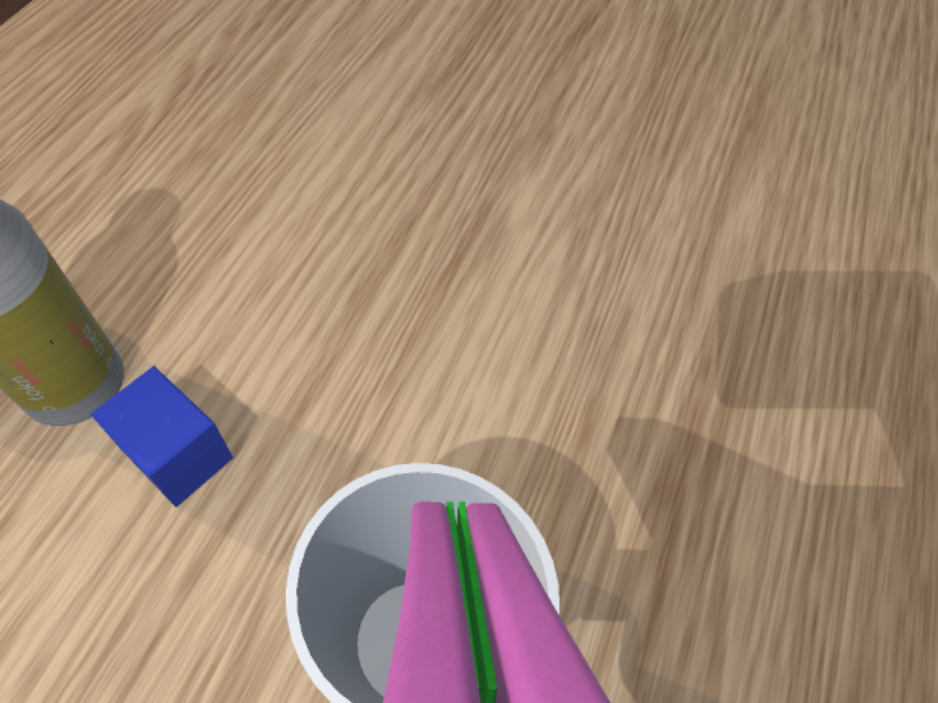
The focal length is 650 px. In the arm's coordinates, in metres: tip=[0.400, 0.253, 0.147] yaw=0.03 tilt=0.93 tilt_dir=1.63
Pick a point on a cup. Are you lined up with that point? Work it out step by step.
Cup: at (370, 575)
Going straight down, the gripper lands at: (424, 677)
Gap right in the image ≈ -0.021 m
Gap up in the image ≈ 0.032 m
Image right, in the arm's axes = (cos(yaw), sin(yaw)) = (cos(0.03), sin(0.03)) = (1.000, 0.030)
Image up, in the arm's axes = (-sin(yaw), cos(yaw)) = (-0.030, 1.000)
Move = gap right × image right + gap up × image up = -0.021 × (1.000, 0.030) + 0.032 × (-0.030, 1.000) = (-0.022, 0.031) m
Goal = tip + move = (0.400, 0.253) + (-0.022, 0.031) = (0.378, 0.284) m
Distance to move = √((-0.022)² + 0.031²) = 0.038 m
Lined up (within 0.02 m)? 0.038 ≥ 0.02, so no
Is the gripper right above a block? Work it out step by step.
Block: at (164, 434)
Going straight down, the gripper lands at: (424, 677)
Gap right in the image ≈ -0.106 m
Gap up in the image ≈ 0.086 m
Image right, in the arm's axes = (cos(yaw), sin(yaw)) = (cos(0.03), sin(0.03)) = (1.000, 0.030)
Image up, in the arm's axes = (-sin(yaw), cos(yaw)) = (-0.030, 1.000)
Move = gap right × image right + gap up × image up = -0.106 × (1.000, 0.030) + 0.086 × (-0.030, 1.000) = (-0.109, 0.083) m
Goal = tip + move = (0.400, 0.253) + (-0.109, 0.083) = (0.291, 0.336) m
Distance to move = √((-0.109)² + 0.083²) = 0.137 m
Lined up (within 0.02 m)? 0.137 ≥ 0.02, so no
